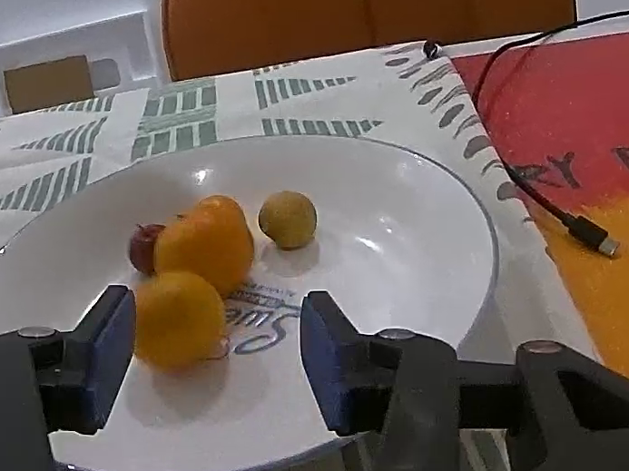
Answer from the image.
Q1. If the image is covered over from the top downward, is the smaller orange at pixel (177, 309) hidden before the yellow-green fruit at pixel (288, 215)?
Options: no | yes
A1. no

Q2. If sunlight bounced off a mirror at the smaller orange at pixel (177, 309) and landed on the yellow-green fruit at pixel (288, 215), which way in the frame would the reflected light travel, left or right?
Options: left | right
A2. right

